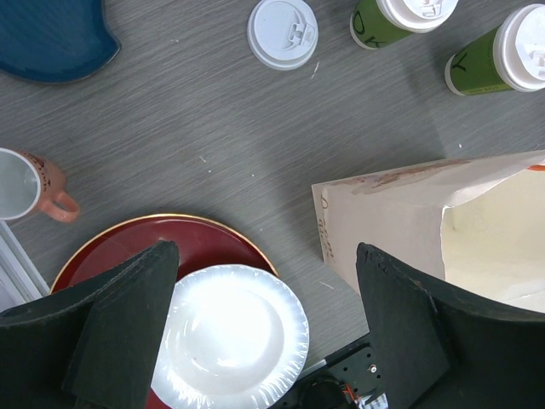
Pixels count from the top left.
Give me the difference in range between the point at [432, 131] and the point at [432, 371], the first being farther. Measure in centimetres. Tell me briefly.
Just about 39.3 cm.
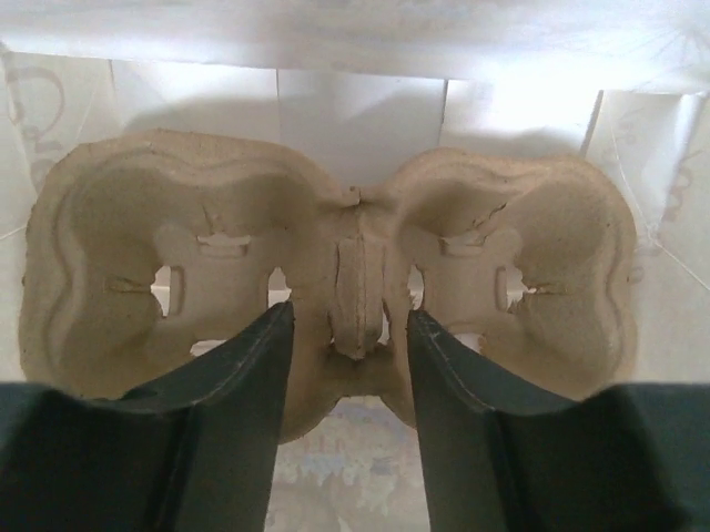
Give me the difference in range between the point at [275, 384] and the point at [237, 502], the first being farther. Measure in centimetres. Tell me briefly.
Just about 3.6 cm.
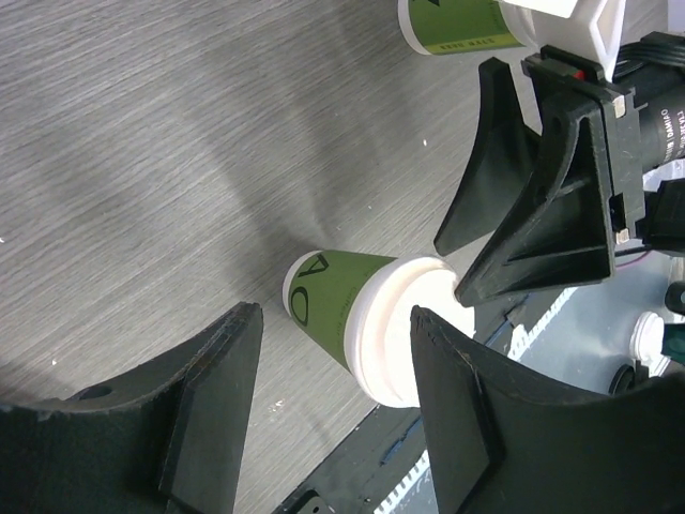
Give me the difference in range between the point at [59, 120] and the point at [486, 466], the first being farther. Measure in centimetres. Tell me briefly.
Just about 14.4 cm.
